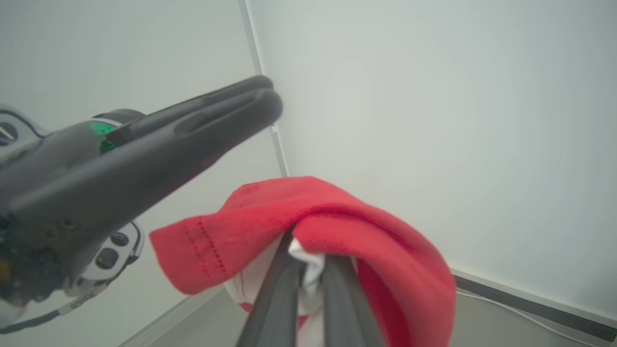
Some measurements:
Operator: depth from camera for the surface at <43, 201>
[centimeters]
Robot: 6.5 centimeters.
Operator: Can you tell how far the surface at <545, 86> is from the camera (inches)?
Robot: 16.1 inches.
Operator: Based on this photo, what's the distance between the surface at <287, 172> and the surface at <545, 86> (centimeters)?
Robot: 80.2 centimeters.
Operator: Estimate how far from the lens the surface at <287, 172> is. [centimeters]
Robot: 100.5 centimeters.
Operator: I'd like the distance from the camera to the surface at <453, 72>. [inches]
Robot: 19.7 inches.
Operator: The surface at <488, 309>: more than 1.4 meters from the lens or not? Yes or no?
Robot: No.
